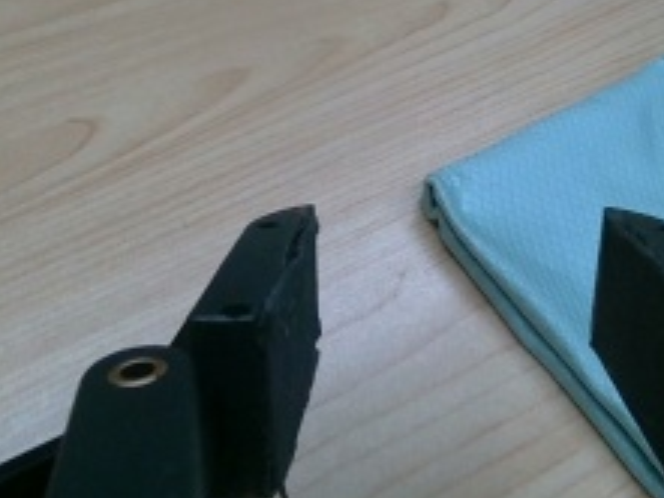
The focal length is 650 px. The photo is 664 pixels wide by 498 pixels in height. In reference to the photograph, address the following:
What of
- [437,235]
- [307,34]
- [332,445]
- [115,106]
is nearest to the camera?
[332,445]

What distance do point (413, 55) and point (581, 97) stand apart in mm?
61

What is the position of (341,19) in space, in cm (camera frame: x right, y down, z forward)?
(0.4, -8.4, 23.5)

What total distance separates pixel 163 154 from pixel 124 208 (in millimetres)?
21

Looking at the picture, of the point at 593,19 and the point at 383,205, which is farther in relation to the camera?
the point at 593,19

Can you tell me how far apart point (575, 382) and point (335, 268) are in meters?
0.07

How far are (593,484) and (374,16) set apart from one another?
172mm

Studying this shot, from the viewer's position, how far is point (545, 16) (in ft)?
0.80

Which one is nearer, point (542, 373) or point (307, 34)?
point (542, 373)

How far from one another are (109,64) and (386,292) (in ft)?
0.39

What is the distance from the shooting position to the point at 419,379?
0.535ft

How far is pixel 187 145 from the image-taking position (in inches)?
7.86

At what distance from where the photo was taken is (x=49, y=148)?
0.645 feet

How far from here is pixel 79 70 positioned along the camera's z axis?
0.704ft

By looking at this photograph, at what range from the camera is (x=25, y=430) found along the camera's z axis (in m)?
0.15

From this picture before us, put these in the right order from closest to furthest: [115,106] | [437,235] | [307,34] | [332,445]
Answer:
1. [332,445]
2. [437,235]
3. [115,106]
4. [307,34]

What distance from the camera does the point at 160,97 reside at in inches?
8.27

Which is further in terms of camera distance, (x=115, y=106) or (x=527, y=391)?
(x=115, y=106)

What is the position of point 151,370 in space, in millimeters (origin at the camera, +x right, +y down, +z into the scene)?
(-19, 13, 72)

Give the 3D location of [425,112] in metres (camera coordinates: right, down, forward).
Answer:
(0.031, -0.045, 0.212)

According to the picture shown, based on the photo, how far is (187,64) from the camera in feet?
0.72

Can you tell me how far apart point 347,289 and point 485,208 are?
4.6 cm

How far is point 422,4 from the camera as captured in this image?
242mm
